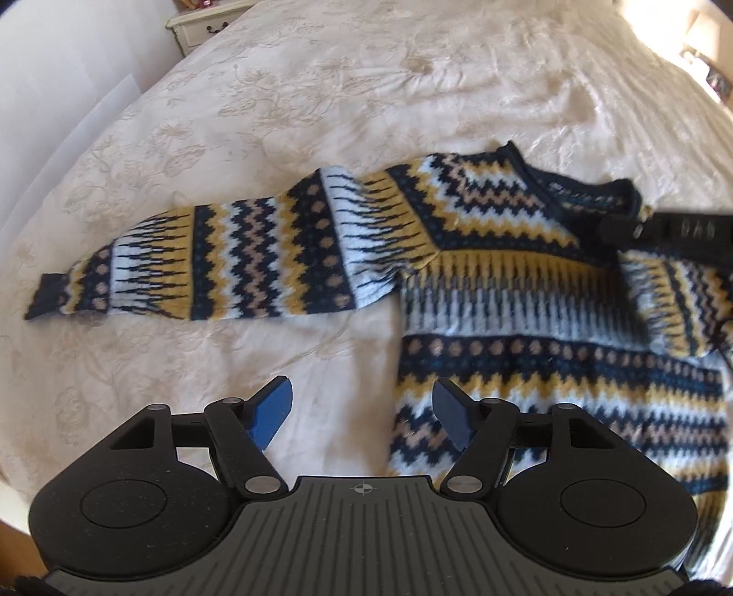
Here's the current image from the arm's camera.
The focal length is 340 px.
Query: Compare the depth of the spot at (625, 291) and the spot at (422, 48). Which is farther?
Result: The spot at (422, 48)
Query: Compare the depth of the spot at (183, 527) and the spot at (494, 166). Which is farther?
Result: The spot at (494, 166)
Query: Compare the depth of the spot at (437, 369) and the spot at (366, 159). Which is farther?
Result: The spot at (366, 159)
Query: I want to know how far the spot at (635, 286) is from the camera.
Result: 257 mm
